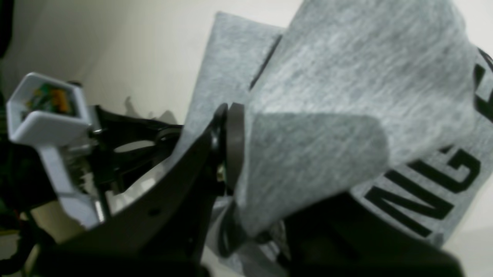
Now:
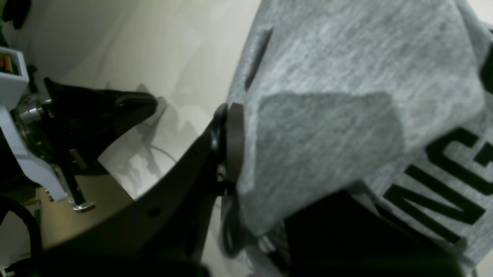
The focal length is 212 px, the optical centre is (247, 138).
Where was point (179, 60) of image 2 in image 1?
[148, 82]
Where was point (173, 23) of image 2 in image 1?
[142, 50]
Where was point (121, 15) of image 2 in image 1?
[95, 44]
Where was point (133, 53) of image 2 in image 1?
[107, 76]
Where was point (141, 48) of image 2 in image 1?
[114, 72]
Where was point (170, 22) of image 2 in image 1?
[139, 49]
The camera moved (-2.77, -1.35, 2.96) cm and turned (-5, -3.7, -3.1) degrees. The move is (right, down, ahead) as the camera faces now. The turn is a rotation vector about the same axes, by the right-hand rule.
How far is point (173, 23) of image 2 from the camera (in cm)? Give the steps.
Same point in image 1: (142, 50)
Lens distortion: small
Without the rotation = (142, 50) rotated by (5, 3.7, 3.1) degrees = (160, 25)
Parallax in x = 160 - 173 = -13 px
Pixels from centre = 160 - 247 = -87 px
Depth = (focal length * move right - pixels from centre * move ahead) / parallax = (212 * (-2.77) - (-87) * 2.96) / (-13) = (-587.24 - (-257.52)) / (-13) = -329.72 / (-13) = 25.4 cm
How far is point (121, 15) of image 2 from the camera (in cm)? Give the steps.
Same point in image 1: (95, 44)
Lens distortion: small
Without the rotation = (95, 44) rotated by (5, 3.7, 3.1) degrees = (114, 18)
Parallax in x = 114 - 121 = -7 px, too small to triangulate
Estimated depth ~ 29.5 cm
